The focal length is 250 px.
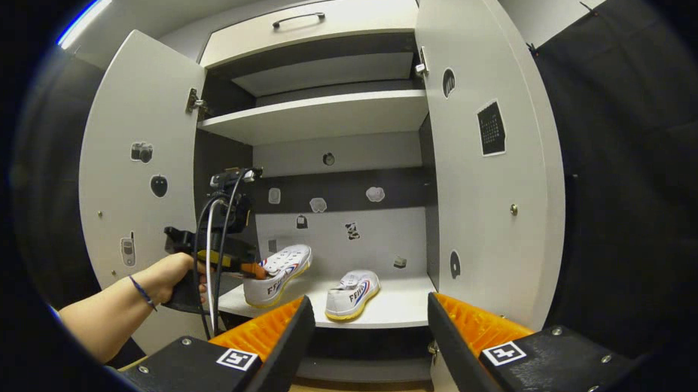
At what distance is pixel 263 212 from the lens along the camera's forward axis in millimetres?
718

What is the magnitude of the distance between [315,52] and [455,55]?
15.66 inches

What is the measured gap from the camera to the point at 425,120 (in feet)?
1.778

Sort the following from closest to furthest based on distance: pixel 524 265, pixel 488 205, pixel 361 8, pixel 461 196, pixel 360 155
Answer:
pixel 524 265, pixel 488 205, pixel 461 196, pixel 361 8, pixel 360 155

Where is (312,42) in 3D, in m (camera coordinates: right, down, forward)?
(-0.090, -0.387, 0.428)

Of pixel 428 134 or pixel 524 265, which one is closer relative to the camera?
pixel 524 265

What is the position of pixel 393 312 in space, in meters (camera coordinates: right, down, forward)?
(0.084, 0.265, 0.418)

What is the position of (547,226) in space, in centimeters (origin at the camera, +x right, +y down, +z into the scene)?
(11.1, 2.2, 10.0)

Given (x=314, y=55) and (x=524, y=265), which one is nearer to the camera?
(x=524, y=265)

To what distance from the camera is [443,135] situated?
317mm

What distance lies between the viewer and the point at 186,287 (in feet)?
0.878

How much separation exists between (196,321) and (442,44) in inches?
27.33

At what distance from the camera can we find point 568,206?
0.637 meters

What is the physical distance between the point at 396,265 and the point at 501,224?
564 mm

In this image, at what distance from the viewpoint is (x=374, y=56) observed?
1.658 feet

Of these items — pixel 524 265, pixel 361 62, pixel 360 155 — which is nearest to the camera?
pixel 524 265

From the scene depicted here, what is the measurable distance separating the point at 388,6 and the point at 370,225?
0.674 metres

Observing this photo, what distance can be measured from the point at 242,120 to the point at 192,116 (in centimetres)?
12.1

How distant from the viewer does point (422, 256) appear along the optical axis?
0.671 metres

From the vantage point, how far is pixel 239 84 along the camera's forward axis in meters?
0.583

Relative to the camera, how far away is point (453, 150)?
27.5cm

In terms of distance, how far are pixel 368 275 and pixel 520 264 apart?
0.488 meters
